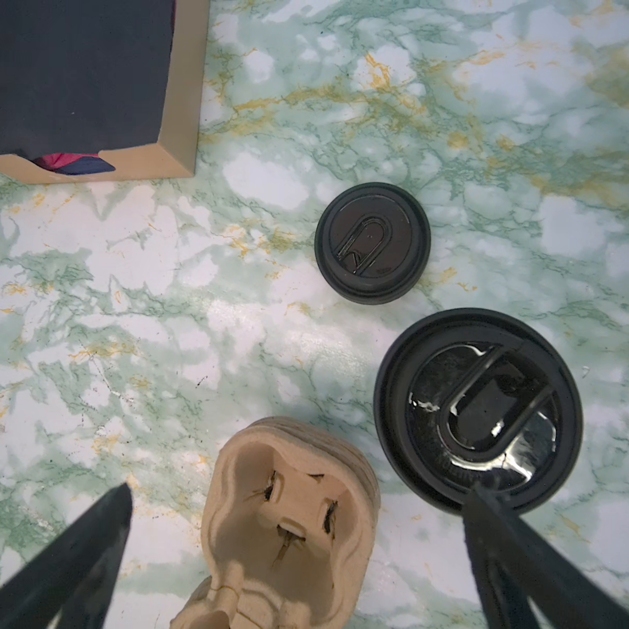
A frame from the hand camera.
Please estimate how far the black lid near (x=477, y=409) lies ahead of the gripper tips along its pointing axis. 0.05 m
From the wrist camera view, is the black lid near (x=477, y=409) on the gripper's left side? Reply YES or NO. NO
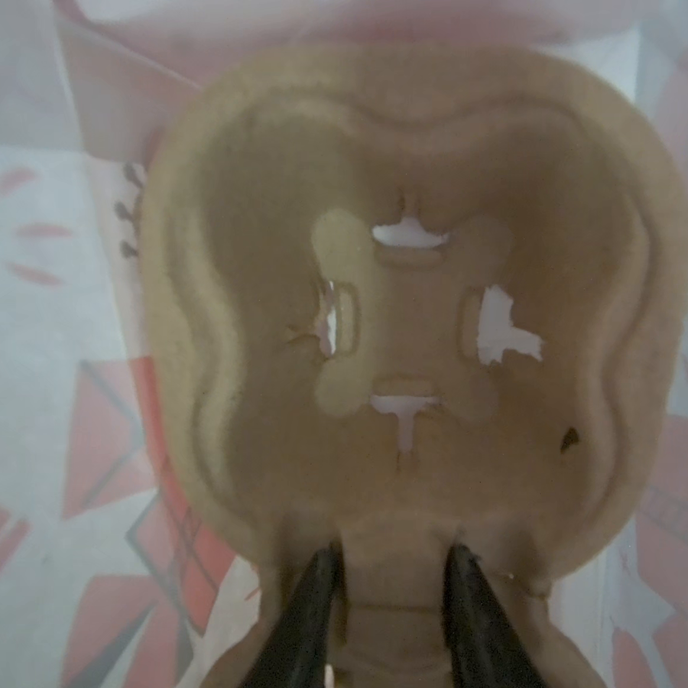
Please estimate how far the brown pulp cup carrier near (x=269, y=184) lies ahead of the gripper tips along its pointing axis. 0.03 m
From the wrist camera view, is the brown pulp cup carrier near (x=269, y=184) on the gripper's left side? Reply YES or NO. YES
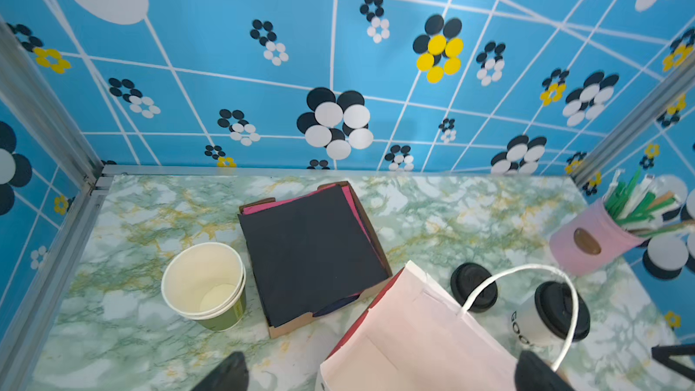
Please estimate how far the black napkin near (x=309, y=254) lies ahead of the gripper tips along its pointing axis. 0.34 m
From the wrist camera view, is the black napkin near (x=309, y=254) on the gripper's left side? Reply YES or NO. YES
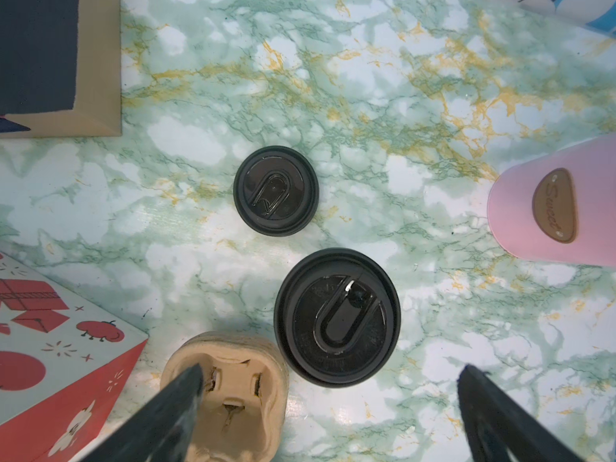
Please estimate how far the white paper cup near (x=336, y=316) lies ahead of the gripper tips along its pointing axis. 0.07 m
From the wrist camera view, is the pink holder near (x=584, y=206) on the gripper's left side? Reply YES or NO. NO
